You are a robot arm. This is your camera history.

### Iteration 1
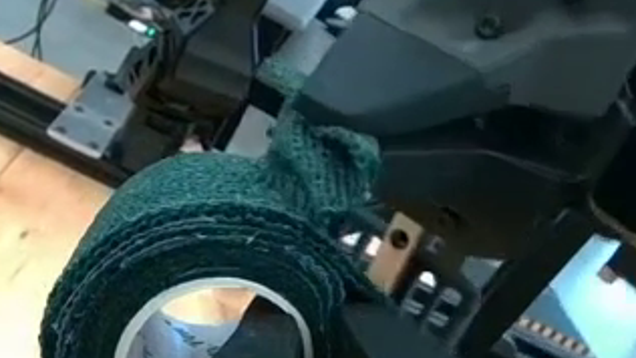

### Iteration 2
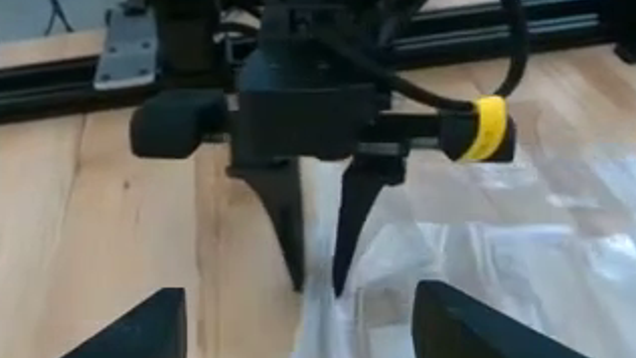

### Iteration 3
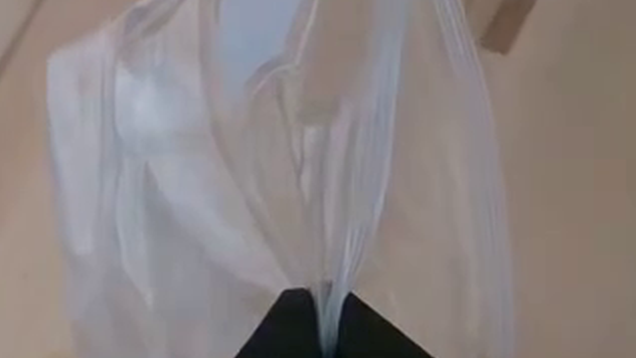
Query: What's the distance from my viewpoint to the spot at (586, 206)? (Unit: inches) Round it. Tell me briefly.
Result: The depth is 7 inches.
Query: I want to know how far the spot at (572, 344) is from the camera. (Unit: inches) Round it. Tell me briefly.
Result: The depth is 7 inches.
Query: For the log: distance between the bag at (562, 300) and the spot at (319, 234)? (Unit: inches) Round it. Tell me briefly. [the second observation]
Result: Around 5 inches, point to point.
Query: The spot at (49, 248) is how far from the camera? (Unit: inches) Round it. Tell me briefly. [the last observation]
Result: Depth: 9 inches.
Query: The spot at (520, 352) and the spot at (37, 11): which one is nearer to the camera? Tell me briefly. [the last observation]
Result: Pretty sure it's the spot at (520, 352).
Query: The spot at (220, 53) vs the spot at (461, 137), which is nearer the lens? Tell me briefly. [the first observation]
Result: It's the spot at (461, 137).
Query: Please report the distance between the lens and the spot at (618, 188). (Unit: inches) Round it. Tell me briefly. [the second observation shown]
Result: Depth: 16 inches.
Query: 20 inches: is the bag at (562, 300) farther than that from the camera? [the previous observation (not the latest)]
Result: no
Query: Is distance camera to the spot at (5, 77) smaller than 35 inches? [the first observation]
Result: yes
